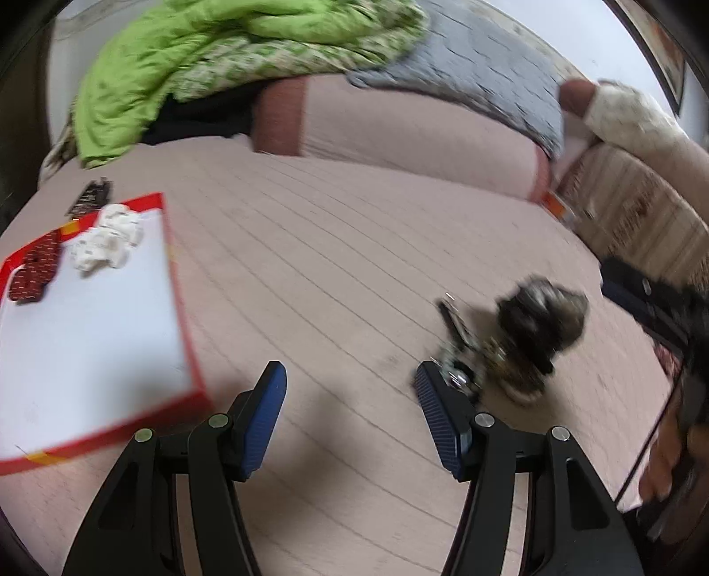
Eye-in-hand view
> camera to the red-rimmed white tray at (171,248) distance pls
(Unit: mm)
229 mm
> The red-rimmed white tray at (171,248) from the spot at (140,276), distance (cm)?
5.1 cm
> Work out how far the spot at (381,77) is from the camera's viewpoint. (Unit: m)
0.419 m
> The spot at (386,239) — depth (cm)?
31.6 cm
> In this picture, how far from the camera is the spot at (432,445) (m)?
0.161 m
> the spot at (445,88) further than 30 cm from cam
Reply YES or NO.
YES
